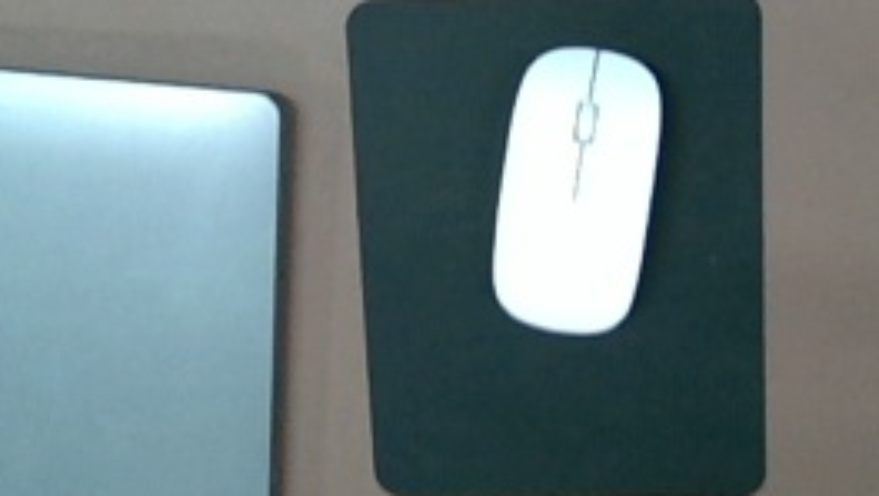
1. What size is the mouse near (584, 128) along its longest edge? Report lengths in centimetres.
11.3 centimetres
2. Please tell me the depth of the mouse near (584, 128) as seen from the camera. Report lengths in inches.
19.3 inches
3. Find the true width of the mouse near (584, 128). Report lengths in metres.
0.057 metres
